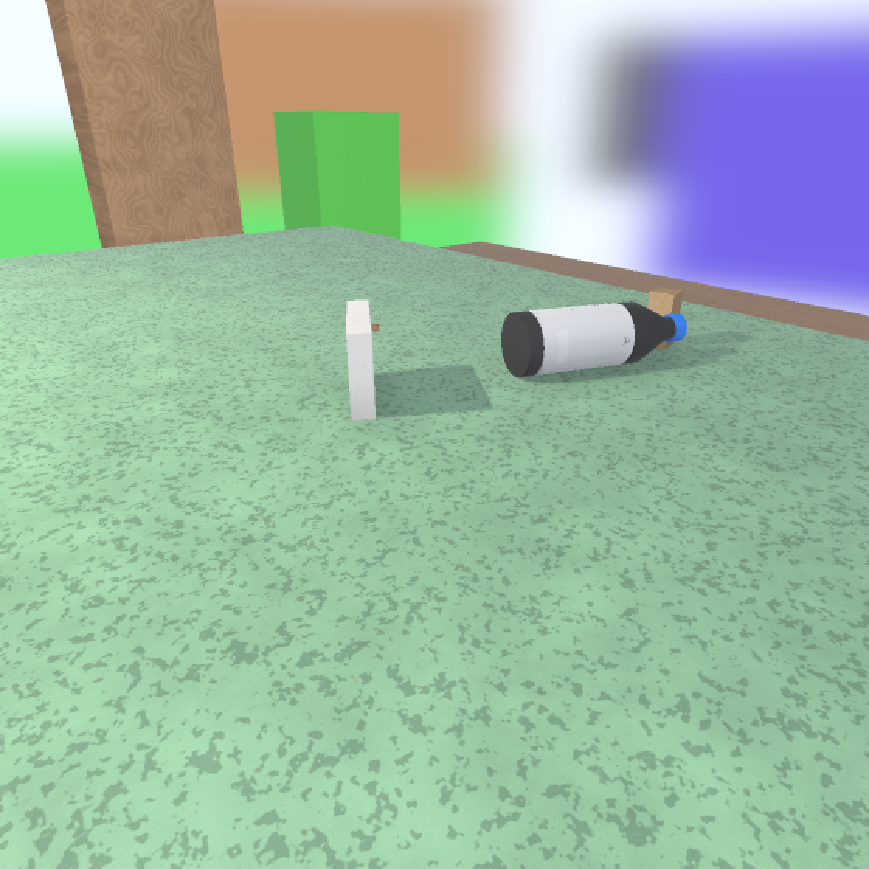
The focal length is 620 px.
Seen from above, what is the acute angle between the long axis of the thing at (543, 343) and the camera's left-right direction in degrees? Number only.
20
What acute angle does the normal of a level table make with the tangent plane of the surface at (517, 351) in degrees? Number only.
0
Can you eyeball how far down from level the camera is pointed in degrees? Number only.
27
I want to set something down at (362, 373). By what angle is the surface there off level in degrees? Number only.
90
